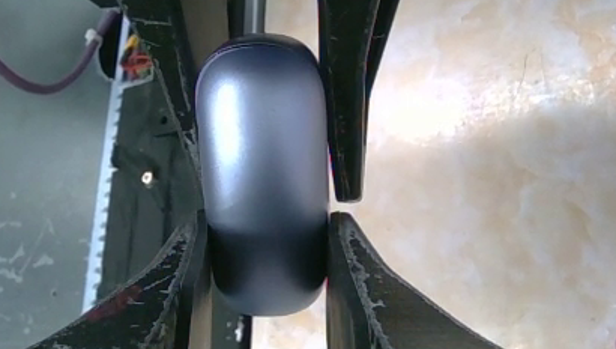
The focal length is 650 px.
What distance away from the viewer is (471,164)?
13.33 inches

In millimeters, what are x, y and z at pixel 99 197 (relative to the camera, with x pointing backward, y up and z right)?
(-460, -16, -148)

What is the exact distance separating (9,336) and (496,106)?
36.5cm

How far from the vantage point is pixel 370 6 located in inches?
5.15

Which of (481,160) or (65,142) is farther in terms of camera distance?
(65,142)

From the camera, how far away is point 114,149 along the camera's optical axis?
462 mm

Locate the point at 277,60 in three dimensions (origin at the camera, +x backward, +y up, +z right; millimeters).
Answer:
(-128, 23, -6)

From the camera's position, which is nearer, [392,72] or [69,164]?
[392,72]

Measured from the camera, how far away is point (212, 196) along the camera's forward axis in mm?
132

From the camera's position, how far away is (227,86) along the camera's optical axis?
128mm

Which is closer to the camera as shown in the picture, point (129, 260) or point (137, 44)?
point (129, 260)

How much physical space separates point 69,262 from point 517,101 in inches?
12.40

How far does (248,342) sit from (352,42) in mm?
271

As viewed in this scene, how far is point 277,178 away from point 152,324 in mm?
49

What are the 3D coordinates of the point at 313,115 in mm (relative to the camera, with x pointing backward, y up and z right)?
(-130, 12, 1)

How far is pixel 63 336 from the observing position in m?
0.081

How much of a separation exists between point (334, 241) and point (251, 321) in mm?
264

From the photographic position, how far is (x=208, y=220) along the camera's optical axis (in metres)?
0.134

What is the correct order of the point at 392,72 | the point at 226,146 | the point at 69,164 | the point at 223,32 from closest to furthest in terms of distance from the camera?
the point at 226,146, the point at 223,32, the point at 392,72, the point at 69,164

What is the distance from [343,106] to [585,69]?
0.224 meters

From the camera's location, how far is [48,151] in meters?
0.503

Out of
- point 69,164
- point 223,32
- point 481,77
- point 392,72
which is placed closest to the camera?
point 223,32

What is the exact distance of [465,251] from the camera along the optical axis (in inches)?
12.89
